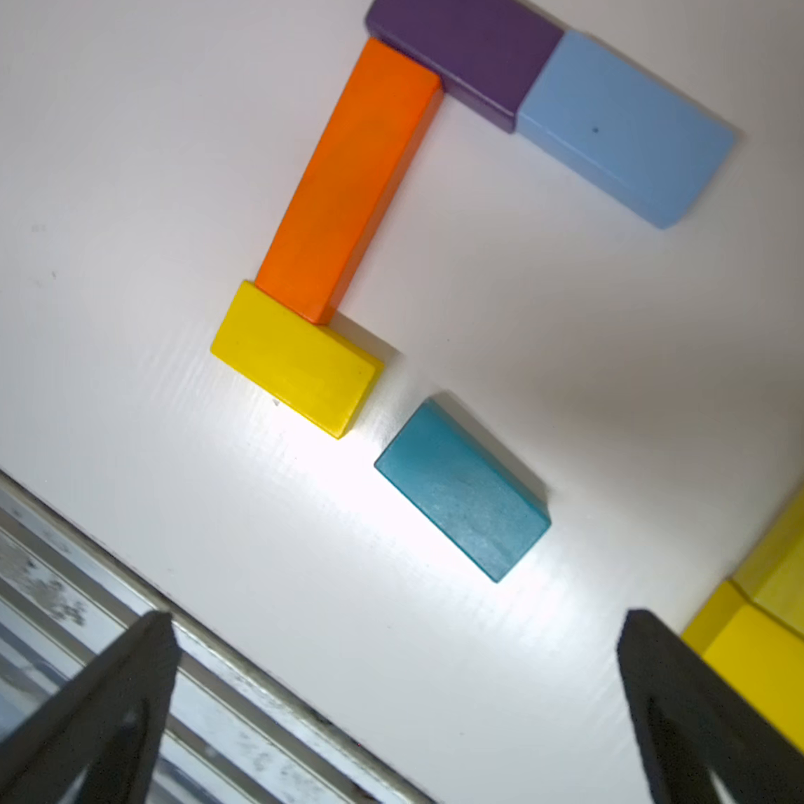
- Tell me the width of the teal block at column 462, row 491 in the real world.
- about 3.1 centimetres
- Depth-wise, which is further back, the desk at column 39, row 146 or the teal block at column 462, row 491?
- the desk
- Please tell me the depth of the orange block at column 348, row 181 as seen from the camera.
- about 16.7 centimetres
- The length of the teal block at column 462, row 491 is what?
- about 5.9 centimetres
